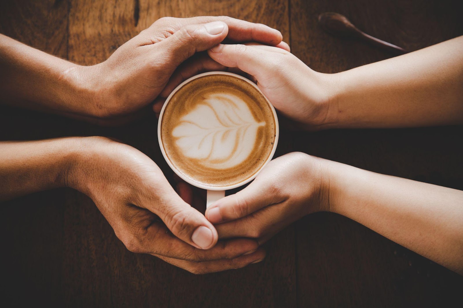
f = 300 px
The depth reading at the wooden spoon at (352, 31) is 293 mm.
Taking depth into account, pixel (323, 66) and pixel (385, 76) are 59 mm apart.
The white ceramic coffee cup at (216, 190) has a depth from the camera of 245 mm.
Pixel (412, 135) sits 291 mm from the camera.
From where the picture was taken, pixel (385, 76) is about 260 mm away.
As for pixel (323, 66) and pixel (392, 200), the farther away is pixel (323, 66).
